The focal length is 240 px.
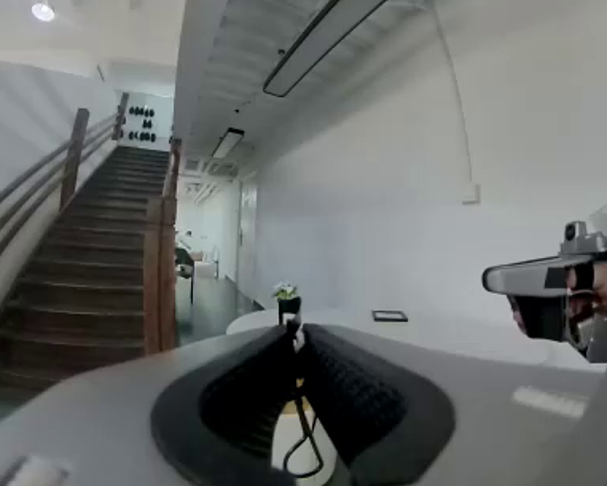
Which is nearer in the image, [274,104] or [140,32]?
[274,104]

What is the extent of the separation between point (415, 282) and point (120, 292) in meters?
2.267

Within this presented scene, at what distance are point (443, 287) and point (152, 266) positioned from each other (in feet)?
5.005

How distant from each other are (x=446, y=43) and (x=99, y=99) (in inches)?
186.43

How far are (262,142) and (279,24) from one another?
239.9 centimetres

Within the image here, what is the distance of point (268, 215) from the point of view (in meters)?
3.270

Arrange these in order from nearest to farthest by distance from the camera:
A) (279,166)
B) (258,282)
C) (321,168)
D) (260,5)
(260,5) < (321,168) < (279,166) < (258,282)

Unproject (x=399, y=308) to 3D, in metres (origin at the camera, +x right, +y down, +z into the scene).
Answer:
(0.577, 0.406, 1.406)

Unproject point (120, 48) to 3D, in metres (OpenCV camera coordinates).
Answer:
(-4.061, -4.121, 3.428)

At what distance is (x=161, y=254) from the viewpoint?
3.903 feet

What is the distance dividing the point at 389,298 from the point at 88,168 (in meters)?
4.270

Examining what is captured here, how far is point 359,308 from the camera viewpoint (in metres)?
1.714

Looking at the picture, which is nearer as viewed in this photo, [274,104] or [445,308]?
[445,308]

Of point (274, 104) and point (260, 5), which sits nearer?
point (260, 5)

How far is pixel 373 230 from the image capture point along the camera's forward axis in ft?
5.246

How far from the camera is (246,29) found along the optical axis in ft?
4.342

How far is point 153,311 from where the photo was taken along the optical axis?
3.869ft

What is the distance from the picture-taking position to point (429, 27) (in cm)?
105.7

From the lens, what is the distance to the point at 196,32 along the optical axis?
116.3 cm

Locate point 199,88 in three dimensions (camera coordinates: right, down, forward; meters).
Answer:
(-1.039, -1.514, 1.971)

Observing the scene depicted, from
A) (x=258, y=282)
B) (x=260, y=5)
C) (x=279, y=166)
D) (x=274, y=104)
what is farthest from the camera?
(x=258, y=282)

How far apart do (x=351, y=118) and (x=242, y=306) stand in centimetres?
306.1

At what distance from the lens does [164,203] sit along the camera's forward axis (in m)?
1.175
